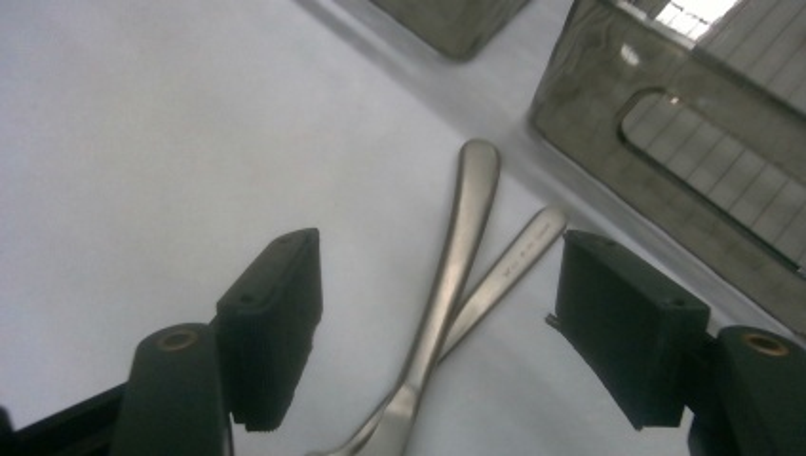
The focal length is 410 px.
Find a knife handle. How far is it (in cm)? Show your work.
Position in the image: (514, 259)
Edges: (447, 333), (559, 212)
Span in pixels = sqrt((559 - 447)^2 + (333 - 212)^2) = 165 px
True span: about 7.0 cm
Depth = focal length * true span / span in pixels = 410 * 7.0 / 165 = 17.4 cm
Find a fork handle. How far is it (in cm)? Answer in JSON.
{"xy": [470, 211], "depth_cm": 17.4}
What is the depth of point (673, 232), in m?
0.166
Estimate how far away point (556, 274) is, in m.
0.169
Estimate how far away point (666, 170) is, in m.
0.146
